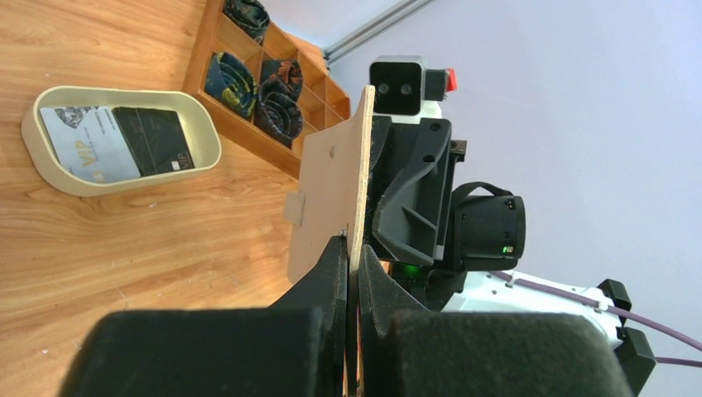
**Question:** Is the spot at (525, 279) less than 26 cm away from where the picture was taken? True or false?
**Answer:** False

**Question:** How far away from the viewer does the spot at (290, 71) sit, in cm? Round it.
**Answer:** Approximately 60 cm

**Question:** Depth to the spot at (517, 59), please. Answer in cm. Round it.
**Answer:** Approximately 76 cm

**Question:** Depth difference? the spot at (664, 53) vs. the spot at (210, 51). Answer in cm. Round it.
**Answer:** Approximately 14 cm

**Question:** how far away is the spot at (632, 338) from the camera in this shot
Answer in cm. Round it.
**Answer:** Approximately 35 cm

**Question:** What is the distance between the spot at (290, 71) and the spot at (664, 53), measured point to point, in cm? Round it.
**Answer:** Approximately 67 cm

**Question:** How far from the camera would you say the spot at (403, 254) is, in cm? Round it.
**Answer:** Approximately 20 cm

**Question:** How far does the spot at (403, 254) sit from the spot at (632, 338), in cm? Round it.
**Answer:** Approximately 30 cm

